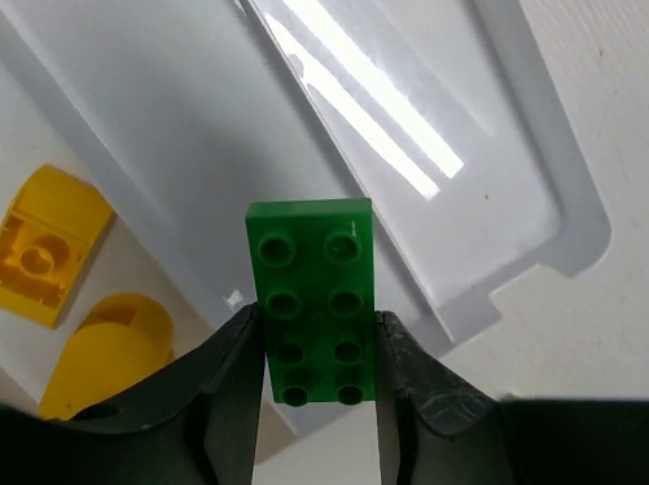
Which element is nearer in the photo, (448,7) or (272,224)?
(272,224)

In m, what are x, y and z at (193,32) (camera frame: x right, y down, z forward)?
(-0.050, -0.081, 0.200)

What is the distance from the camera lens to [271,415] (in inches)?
9.99

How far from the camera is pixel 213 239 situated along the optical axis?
0.225 metres

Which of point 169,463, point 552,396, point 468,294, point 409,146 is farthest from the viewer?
point 552,396

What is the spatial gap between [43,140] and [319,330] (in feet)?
0.470

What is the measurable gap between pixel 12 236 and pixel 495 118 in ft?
0.661

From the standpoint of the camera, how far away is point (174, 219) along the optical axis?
0.721ft

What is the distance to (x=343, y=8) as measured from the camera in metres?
0.203

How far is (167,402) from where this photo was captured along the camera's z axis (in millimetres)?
79

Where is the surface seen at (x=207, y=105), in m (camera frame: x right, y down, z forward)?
(-0.047, -0.055, 0.208)

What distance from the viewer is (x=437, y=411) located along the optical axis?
0.073 metres

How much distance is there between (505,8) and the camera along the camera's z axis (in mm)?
198

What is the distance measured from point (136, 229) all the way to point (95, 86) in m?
0.058

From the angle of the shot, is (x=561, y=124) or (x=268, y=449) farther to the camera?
(x=268, y=449)

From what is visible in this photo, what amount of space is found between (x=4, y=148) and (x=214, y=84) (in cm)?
8.7

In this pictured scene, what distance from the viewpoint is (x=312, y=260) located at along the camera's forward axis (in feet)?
0.429

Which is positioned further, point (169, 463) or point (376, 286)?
point (376, 286)

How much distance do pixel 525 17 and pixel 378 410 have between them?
0.526 ft

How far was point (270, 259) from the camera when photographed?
0.423 ft

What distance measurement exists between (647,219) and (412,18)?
0.152m

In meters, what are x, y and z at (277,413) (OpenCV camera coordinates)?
(-0.023, 0.083, 0.245)

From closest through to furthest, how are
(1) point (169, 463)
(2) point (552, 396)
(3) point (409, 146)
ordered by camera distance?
(1) point (169, 463) → (3) point (409, 146) → (2) point (552, 396)
